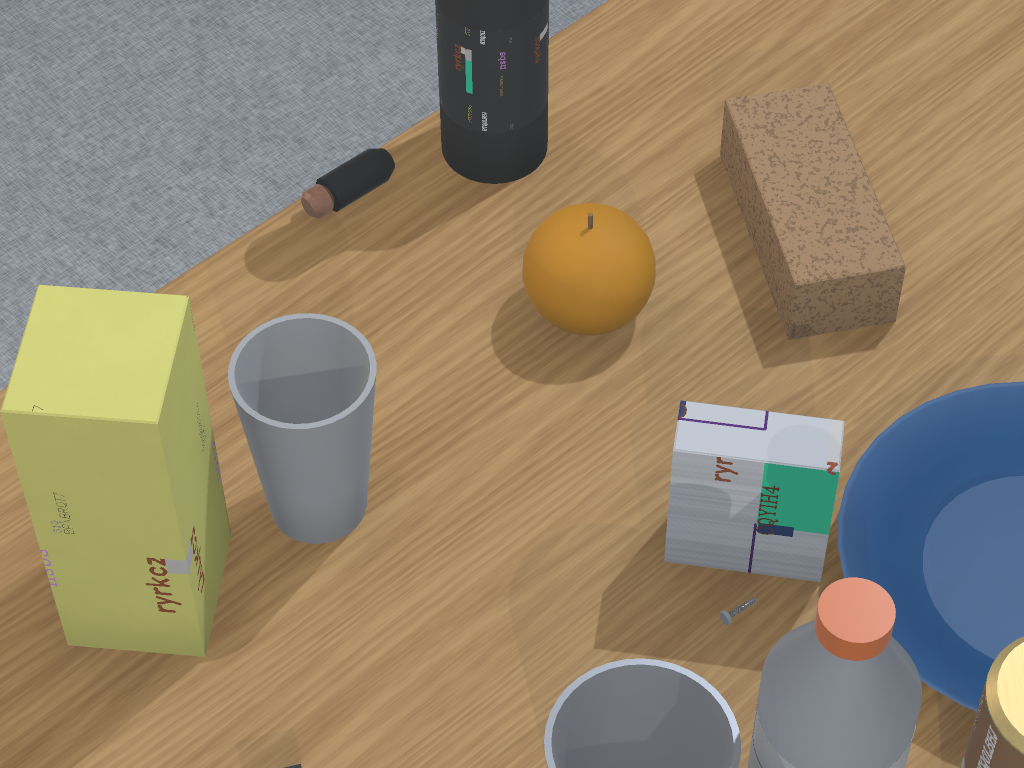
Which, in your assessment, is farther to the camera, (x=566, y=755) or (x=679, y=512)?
(x=679, y=512)

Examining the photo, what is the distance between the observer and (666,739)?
3.354ft

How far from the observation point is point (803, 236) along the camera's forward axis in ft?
3.99

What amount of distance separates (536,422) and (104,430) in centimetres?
28.8

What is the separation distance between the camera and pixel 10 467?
3.878 ft

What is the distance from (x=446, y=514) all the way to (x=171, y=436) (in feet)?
0.67

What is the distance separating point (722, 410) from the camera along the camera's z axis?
3.562 ft

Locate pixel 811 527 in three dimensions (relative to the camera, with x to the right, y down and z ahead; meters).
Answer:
(0.141, 0.068, 1.101)

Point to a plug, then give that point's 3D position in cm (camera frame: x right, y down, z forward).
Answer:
[348,182], at (-8.9, -11.0, 127.7)

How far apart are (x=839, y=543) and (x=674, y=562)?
0.08m

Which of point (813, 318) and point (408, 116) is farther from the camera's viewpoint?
point (408, 116)

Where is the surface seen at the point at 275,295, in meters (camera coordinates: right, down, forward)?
(-0.127, -0.047, 1.252)

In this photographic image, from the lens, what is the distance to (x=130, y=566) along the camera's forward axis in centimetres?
105.5

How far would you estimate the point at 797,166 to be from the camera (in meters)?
1.25

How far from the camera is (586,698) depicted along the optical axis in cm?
99.4

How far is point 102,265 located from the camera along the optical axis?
2.38 metres

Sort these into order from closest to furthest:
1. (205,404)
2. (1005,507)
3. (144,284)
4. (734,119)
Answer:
(205,404)
(1005,507)
(734,119)
(144,284)

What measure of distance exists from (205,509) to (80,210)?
1.39 metres
